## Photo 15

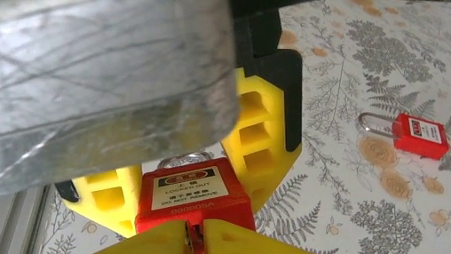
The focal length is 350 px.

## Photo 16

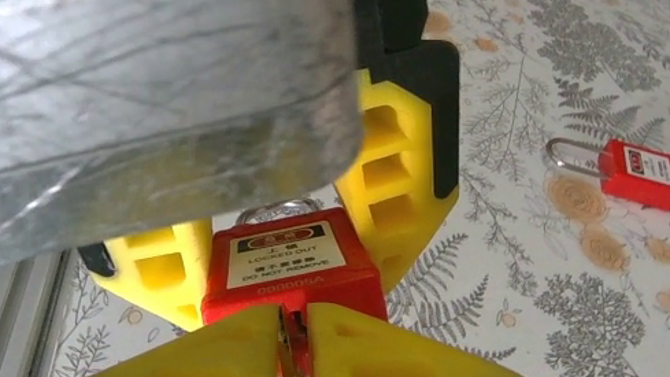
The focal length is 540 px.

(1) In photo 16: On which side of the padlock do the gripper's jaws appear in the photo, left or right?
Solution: left
